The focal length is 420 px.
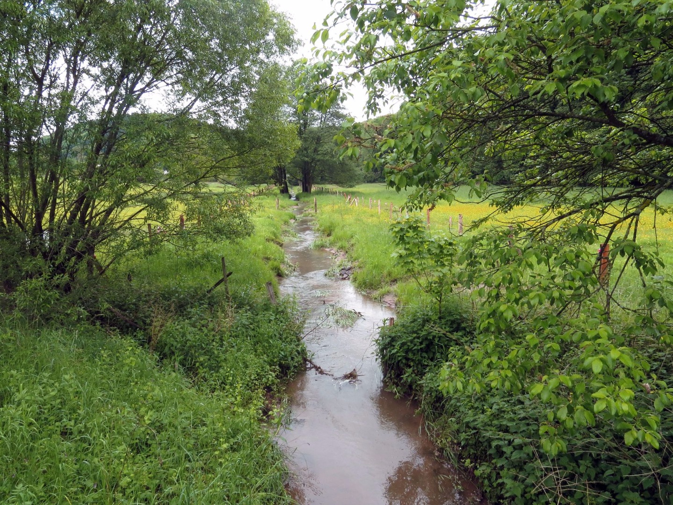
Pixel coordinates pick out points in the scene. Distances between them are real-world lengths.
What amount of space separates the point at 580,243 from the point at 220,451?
4.01 meters

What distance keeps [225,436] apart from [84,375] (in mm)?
1777

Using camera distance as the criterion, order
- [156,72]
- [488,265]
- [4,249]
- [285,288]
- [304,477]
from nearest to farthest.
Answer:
[488,265] < [304,477] < [4,249] < [156,72] < [285,288]

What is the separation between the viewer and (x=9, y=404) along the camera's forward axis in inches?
157

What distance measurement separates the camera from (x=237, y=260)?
11.9m

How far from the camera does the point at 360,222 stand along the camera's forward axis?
21.1m

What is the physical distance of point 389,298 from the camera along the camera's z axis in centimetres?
1120

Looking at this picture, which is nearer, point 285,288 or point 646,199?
point 646,199

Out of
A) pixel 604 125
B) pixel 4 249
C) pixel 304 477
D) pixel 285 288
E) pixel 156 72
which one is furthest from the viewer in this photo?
pixel 285 288

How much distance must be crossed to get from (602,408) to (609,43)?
2.32 m

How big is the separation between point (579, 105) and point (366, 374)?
538 cm

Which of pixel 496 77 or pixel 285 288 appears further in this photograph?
pixel 285 288

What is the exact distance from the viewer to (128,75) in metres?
7.27

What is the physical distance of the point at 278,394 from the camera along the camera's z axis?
6.62 meters

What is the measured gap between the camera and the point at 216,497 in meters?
3.69

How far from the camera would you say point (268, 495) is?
13.8ft

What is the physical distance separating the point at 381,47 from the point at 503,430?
424cm

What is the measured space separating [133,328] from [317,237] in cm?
1486

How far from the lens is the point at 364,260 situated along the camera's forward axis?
544 inches

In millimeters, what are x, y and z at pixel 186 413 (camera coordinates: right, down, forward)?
(-1678, 1801, 4672)

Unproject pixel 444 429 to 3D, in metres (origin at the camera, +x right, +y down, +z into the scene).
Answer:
(1.45, 2.39, 5.61)

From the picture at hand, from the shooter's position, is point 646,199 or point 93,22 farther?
point 93,22

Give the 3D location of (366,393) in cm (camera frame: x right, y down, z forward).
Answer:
(50, 235, 694)
